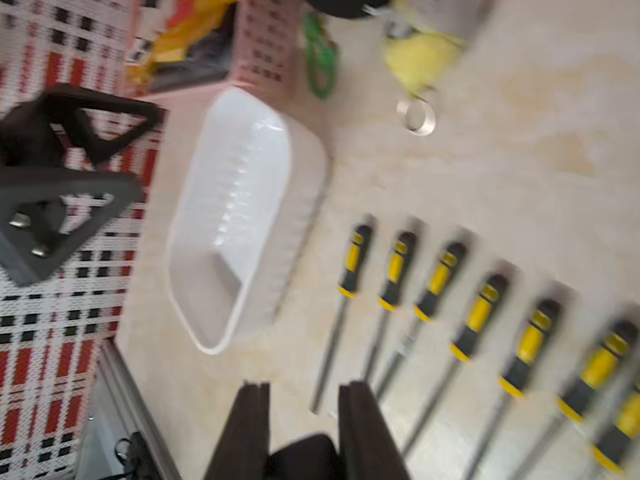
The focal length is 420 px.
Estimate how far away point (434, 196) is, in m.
0.329
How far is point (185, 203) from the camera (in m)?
0.496
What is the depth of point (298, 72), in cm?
46.4
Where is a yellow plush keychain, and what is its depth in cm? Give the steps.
Pixel: (431, 17)
Opposite edges: (385, 30), (456, 60)
Apparent span = sqrt((456 - 385)**2 + (60 - 30)**2) = 77 px
True span ~ 5.6 cm
Distance = focal length * true span / apparent span = 420 * 5.6 / 77 = 30.5 cm
